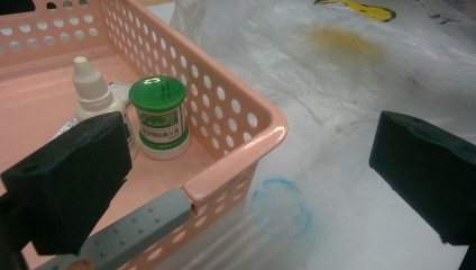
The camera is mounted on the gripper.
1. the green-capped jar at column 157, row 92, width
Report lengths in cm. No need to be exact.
about 3 centimetres
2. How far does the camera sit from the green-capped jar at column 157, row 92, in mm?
about 172 millimetres
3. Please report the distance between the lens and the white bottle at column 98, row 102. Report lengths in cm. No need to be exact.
about 15 centimetres
